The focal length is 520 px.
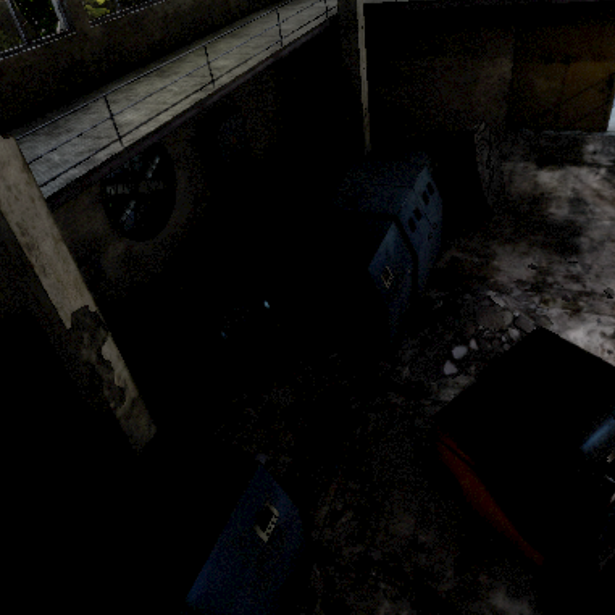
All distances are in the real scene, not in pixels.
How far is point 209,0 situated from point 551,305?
9840 millimetres

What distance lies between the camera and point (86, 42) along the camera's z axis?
29.0 feet

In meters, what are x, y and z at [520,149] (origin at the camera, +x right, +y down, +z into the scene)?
(6.01, -4.47, 14.42)

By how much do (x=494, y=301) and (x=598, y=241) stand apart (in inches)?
139

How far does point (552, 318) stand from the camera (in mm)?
9056

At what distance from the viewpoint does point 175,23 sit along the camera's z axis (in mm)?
10736

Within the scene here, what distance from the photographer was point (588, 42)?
13492 mm

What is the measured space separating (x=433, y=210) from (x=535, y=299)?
100 inches

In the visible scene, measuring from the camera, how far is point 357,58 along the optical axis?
12472mm

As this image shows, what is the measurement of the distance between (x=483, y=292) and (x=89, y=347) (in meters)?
6.52

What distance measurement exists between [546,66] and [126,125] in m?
12.2

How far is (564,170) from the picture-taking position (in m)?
13.2

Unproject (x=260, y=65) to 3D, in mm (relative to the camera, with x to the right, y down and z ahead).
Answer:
(-856, -4516, 9568)

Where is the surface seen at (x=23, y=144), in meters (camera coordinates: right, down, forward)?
(-4.01, -2.32, 7.32)

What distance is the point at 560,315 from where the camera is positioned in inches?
358

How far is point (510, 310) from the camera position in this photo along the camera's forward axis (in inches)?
348

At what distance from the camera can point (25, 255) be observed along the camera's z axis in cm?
512
